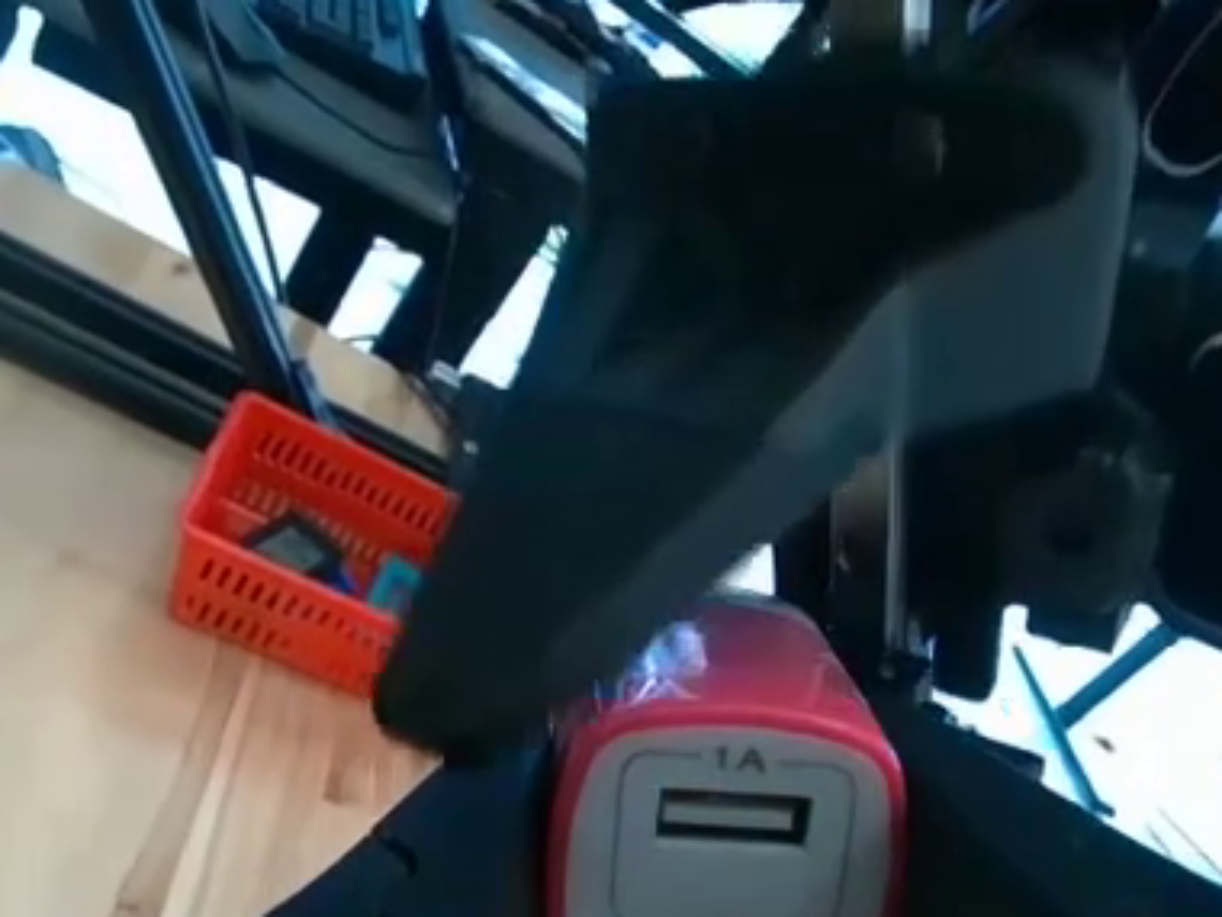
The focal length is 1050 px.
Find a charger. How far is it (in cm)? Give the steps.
Pixel: (731, 793)
Endpoints: (554, 810), (902, 810)
Size in the image = 902 − 554 = 348 px
Actual size ≈ 2.8 cm
Distance = focal length × actual size ÷ size in the image = 1050 × 2.8 ÷ 348 = 8.4 cm
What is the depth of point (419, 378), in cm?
71.2
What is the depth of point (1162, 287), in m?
0.144
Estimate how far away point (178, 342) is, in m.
0.541
